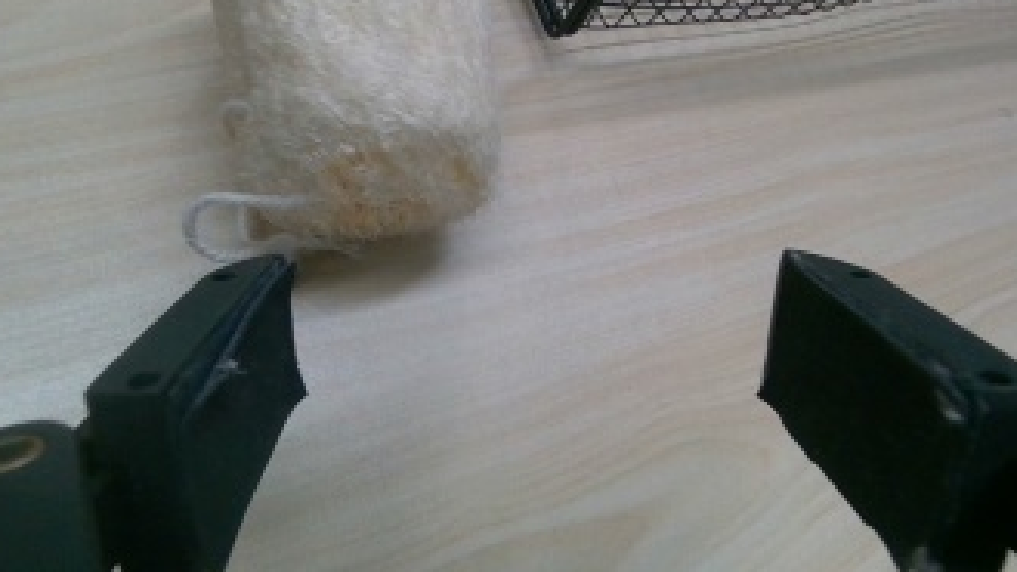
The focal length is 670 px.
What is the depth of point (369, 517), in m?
0.149
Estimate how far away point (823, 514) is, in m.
0.184
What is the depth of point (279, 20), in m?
0.124
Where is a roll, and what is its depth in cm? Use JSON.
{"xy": [344, 51], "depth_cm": 12.2}
